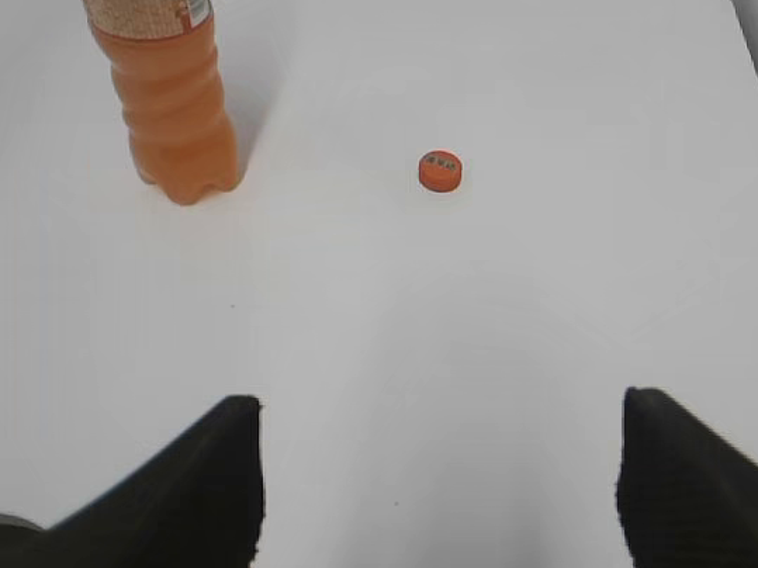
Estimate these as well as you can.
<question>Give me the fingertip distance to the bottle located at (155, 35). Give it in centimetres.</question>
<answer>28.0</answer>
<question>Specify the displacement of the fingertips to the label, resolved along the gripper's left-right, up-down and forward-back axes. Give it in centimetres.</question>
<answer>left 13.3, then up 6.2, then forward 23.7</answer>
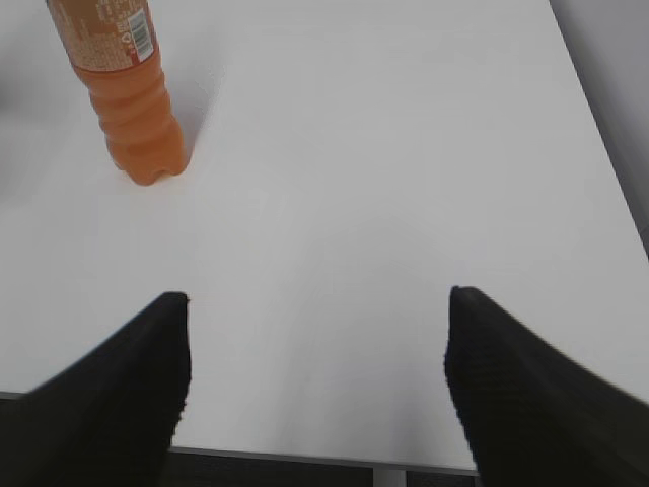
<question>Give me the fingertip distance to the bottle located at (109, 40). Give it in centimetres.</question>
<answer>27.2</answer>
